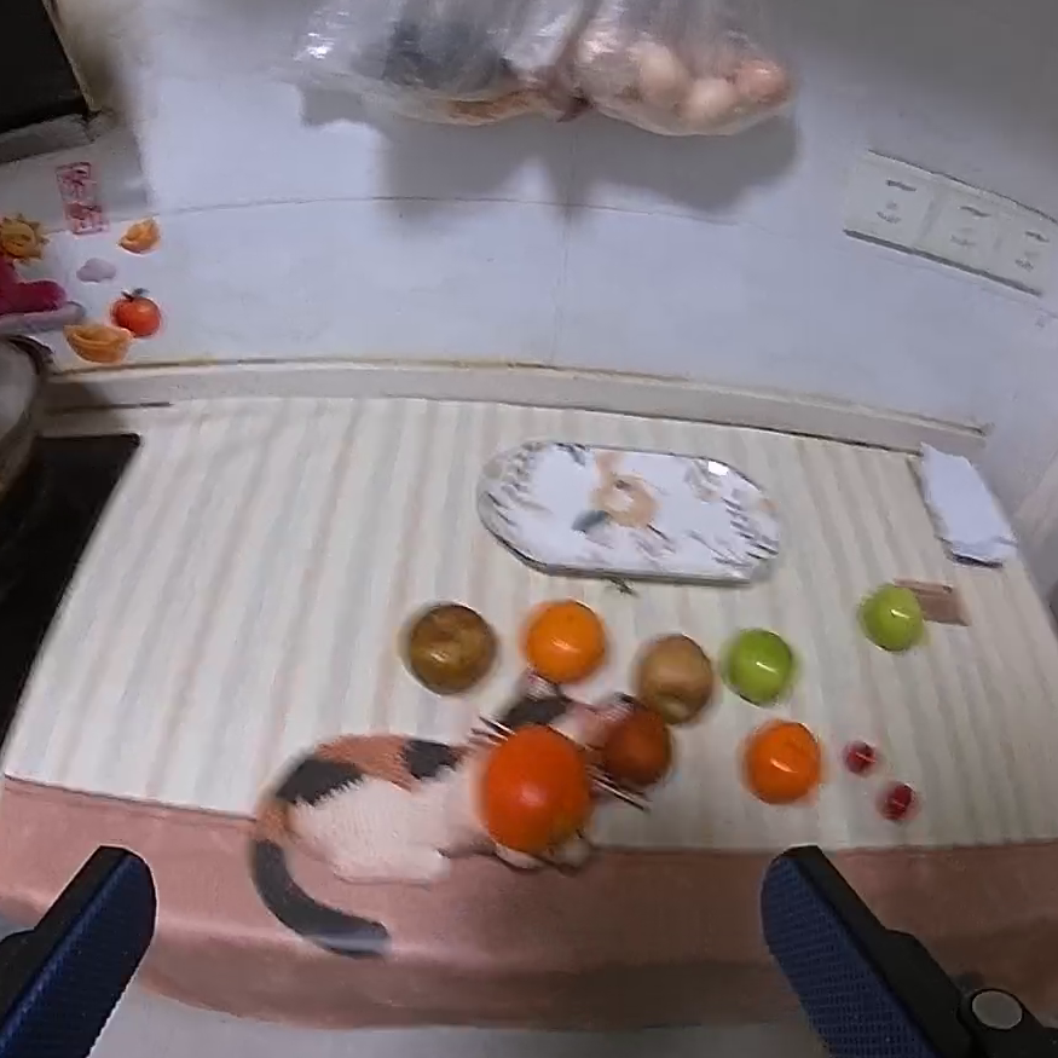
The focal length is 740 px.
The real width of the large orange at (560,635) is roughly 2.4 inches.
